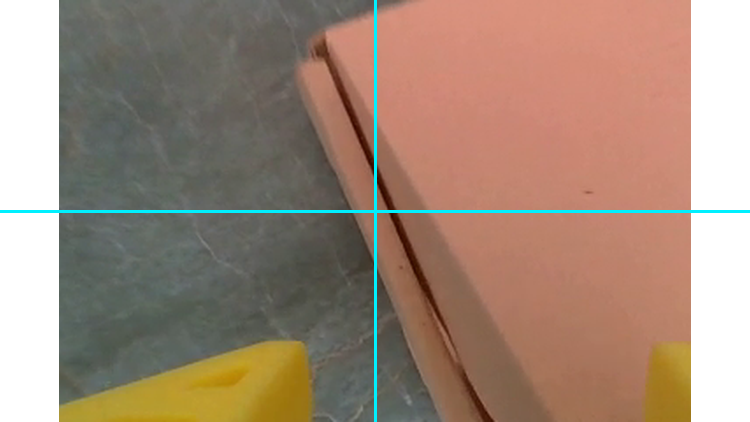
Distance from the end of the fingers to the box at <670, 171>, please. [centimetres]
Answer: about 6.0 cm
